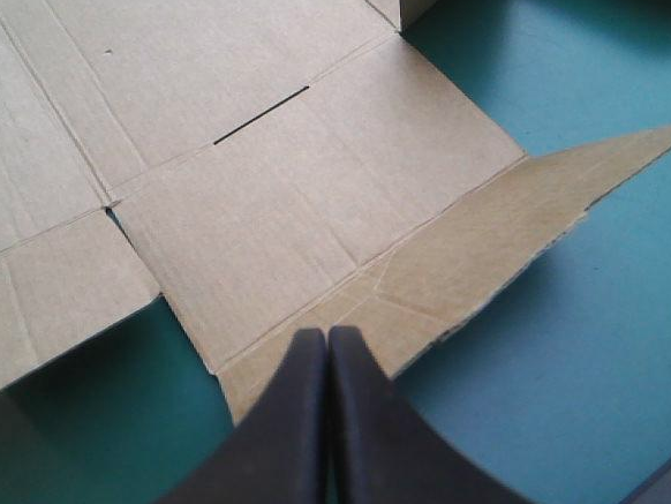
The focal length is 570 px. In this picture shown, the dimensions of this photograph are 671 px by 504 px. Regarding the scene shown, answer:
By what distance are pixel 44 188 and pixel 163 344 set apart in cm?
9.9

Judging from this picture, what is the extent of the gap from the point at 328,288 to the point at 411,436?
6.62 inches

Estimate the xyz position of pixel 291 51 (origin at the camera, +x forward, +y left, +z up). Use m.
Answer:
(0.295, 0.023, 0.106)

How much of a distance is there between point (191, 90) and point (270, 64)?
43 millimetres

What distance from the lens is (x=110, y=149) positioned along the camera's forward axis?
282 millimetres

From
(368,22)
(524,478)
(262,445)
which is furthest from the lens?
(368,22)

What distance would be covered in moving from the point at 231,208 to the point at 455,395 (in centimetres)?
12.6

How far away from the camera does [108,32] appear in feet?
1.000

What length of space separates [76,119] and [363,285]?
17.2 centimetres

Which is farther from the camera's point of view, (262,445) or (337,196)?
(337,196)

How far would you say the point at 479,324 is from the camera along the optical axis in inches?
9.35

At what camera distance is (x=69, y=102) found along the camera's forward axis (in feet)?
0.955

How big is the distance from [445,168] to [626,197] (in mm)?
78

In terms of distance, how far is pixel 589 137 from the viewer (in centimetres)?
26.4

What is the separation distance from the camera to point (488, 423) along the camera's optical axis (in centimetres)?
22.4

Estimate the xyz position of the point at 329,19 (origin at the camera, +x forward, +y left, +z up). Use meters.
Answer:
(0.301, 0.003, 0.125)

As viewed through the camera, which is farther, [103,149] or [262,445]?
[103,149]

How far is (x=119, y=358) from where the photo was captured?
24.1 cm

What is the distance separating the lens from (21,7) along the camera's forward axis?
1.033ft

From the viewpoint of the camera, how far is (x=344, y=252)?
252mm

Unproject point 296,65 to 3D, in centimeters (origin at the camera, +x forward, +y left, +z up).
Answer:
(29.2, 2.0, 9.8)

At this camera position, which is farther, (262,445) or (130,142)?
(130,142)

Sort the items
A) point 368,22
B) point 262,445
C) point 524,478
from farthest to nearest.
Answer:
point 368,22 → point 524,478 → point 262,445
